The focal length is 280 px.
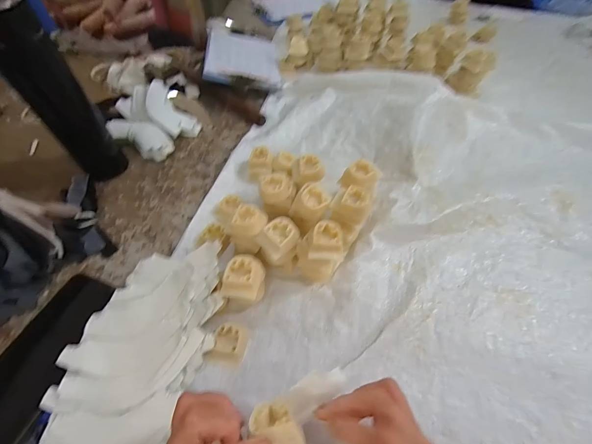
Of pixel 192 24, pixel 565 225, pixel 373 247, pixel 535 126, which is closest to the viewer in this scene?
pixel 373 247

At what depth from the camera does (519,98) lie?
1.878 feet

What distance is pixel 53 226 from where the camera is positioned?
13.61 inches

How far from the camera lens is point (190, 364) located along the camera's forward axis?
28.0 centimetres

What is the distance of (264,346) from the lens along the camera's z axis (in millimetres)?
306

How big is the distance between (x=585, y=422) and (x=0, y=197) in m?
0.67

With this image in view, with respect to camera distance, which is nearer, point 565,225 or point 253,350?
point 253,350

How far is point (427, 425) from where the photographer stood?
0.27 m

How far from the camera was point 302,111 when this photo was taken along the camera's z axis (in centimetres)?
51.3

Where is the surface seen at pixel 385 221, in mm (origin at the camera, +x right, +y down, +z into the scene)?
(122, 0, 380)

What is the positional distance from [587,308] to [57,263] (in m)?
0.65

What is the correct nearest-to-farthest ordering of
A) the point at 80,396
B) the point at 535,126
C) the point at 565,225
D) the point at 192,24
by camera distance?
the point at 80,396 < the point at 565,225 < the point at 535,126 < the point at 192,24

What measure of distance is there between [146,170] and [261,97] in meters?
0.26

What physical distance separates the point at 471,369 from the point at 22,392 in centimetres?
49.9

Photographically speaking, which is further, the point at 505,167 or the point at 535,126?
the point at 535,126

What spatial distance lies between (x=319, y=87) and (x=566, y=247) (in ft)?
1.53

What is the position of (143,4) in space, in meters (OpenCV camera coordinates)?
(-0.302, -0.430, 0.554)

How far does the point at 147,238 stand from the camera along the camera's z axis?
1.254 feet

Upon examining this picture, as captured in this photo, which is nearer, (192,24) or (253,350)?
(253,350)

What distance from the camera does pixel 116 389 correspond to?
0.27 meters

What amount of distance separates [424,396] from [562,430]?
0.13m

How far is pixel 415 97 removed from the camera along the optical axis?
0.46 metres

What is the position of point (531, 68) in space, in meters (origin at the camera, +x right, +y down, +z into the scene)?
(0.555, -0.361, 0.661)
